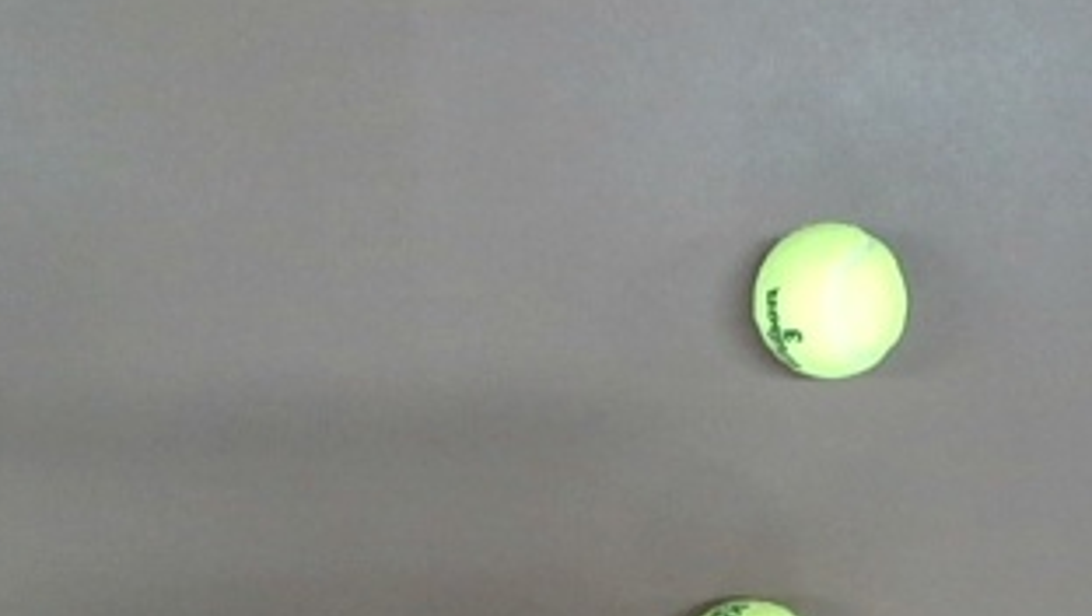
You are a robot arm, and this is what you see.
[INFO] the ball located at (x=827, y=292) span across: 0.07 metres
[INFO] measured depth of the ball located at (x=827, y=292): 0.57 metres
